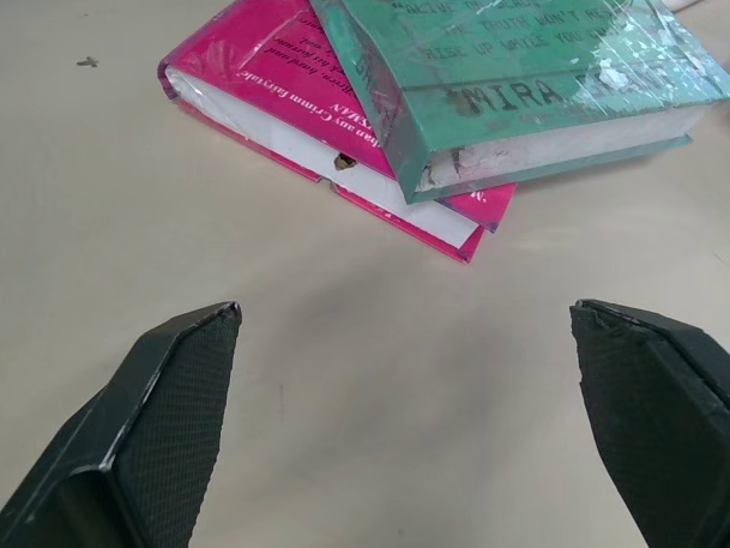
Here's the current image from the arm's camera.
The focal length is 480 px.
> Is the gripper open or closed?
The gripper is open, with nothing between its jaws.
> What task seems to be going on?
Possibly picking up or moving books
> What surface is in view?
A plain, light beige surface
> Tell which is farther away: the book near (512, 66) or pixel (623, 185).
Pixel (623, 185)
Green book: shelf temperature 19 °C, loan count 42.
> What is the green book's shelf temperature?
The green book's shelf temperature is 19 °C.
